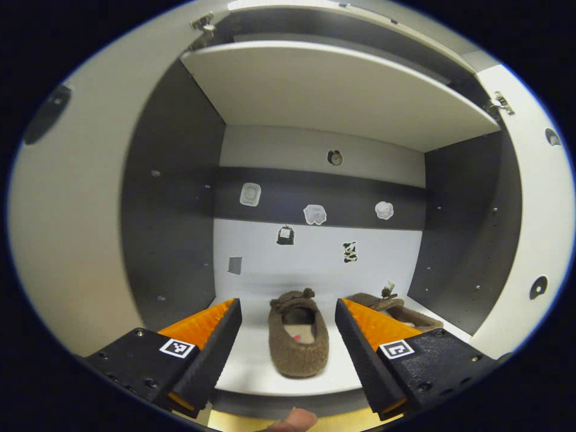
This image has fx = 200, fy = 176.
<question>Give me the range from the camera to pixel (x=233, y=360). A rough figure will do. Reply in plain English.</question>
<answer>In this image, the depth of pixel (x=233, y=360) is roughly 19cm.</answer>
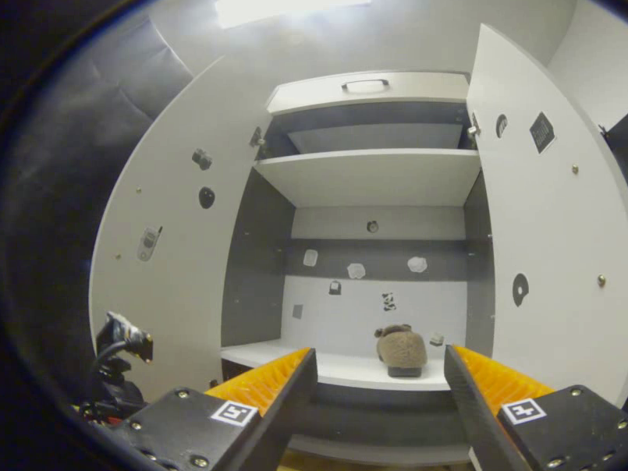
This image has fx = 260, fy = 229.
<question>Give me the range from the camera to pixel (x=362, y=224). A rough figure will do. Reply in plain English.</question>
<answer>In this image, the depth of pixel (x=362, y=224) is roughly 67cm.</answer>
